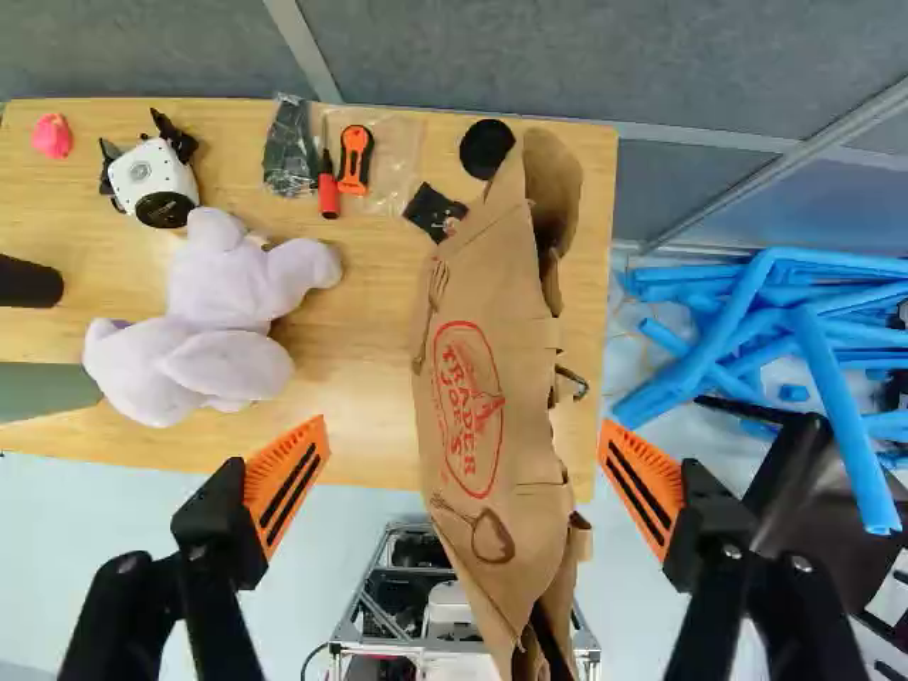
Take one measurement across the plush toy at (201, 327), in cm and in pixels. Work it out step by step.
Physical span ≈ 25.9 cm
Edges: (152, 425), (249, 234)
Span in the image = √((249 - 152)² + (425 - 234)²) = 214 px
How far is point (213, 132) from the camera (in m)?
0.529
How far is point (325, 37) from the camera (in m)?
0.457
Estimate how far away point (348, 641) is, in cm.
67.2
